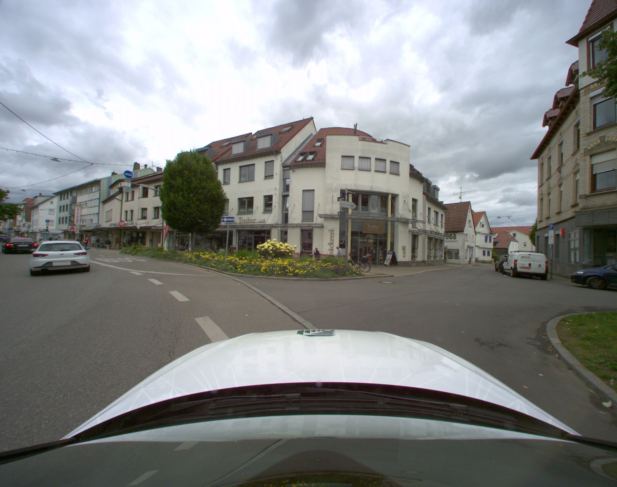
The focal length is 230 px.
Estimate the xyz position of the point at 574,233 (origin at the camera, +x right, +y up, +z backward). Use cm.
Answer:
(1659, 55, -1462)

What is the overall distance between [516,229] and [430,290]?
84828mm

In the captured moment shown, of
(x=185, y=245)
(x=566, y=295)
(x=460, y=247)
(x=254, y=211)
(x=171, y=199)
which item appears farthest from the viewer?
(x=460, y=247)

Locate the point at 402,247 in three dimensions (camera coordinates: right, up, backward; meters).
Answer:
(7.95, -0.44, -20.37)

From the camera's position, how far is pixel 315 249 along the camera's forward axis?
19.5 m

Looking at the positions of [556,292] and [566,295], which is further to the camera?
[556,292]

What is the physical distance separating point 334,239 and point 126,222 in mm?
32587

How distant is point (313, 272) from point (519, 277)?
13.8 m

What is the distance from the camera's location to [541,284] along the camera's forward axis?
11.2m

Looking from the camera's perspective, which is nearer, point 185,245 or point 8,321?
point 8,321

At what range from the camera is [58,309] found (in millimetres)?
4808

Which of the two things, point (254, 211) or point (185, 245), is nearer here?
point (254, 211)

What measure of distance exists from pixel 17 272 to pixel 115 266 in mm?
3282

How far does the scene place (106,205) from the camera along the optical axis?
1535 inches

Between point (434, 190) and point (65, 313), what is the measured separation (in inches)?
1236

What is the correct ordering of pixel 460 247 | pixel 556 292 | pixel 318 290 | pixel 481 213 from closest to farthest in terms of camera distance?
pixel 318 290, pixel 556 292, pixel 460 247, pixel 481 213

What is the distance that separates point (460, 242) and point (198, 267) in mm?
35243

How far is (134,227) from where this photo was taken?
2918 centimetres

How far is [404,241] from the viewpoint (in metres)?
20.4

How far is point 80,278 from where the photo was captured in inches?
341

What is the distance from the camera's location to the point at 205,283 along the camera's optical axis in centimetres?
797

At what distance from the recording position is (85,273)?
391 inches

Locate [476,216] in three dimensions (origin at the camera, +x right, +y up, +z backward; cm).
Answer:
(3244, 499, -4562)
